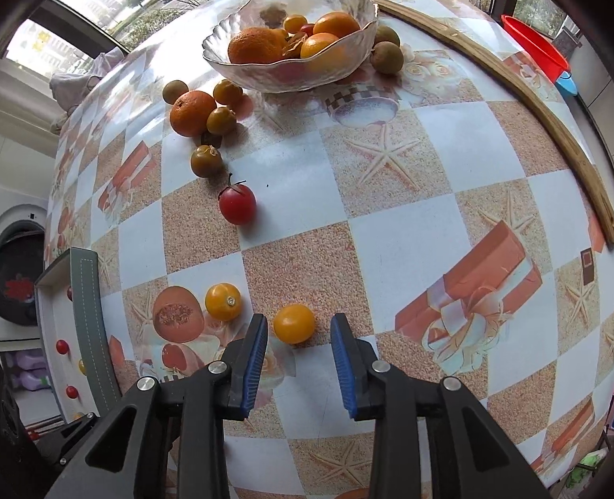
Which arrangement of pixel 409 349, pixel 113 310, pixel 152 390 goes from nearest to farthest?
pixel 152 390
pixel 409 349
pixel 113 310

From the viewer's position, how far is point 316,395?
123 mm

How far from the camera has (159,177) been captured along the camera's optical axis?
0.565 feet

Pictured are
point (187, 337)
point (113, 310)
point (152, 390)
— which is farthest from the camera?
point (113, 310)

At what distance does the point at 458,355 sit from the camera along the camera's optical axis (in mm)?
108

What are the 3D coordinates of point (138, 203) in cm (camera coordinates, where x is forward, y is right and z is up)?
(17.5, -14.8, 4.2)

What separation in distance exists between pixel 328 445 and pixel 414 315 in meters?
0.098

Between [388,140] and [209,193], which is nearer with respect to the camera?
[388,140]

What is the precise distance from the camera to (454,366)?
10.7 centimetres

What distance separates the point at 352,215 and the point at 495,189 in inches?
3.72

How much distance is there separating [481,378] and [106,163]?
401mm

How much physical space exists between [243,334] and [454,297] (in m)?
0.124

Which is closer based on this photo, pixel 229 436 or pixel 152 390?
pixel 152 390

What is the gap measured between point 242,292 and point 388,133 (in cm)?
13.3

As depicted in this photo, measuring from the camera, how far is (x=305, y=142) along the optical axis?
0.473ft

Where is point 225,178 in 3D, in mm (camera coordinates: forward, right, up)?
(154, -55, 49)

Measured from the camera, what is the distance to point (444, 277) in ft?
0.380

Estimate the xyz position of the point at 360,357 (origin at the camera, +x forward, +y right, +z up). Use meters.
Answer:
(0.083, 0.020, -0.040)

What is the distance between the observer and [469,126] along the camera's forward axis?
0.120 meters

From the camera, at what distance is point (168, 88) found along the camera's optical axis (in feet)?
0.527

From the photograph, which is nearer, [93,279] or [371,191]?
[371,191]

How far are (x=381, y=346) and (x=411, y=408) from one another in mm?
65

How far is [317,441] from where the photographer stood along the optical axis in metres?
0.118
